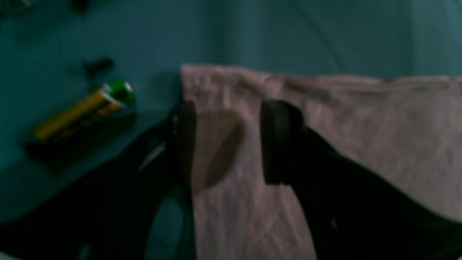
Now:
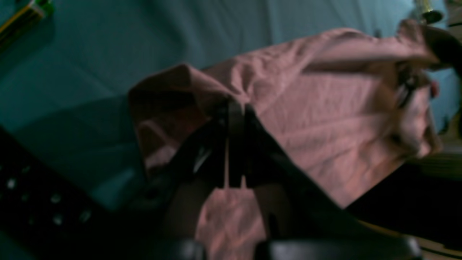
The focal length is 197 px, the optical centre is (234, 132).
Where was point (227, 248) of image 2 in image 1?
out of view
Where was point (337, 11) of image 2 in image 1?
out of view
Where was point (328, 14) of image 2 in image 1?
out of view
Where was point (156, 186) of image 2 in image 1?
on the gripper
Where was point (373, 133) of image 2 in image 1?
out of view
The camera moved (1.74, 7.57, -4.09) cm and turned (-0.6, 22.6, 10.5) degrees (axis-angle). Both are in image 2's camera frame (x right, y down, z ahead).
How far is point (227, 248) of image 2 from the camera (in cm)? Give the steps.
Same point in image 1: out of view, so can't triangulate
Depth by eye ≈ 19.1 cm
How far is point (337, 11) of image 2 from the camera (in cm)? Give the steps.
Same point in image 1: out of view, so can't triangulate
Depth by eye ≈ 29.7 cm
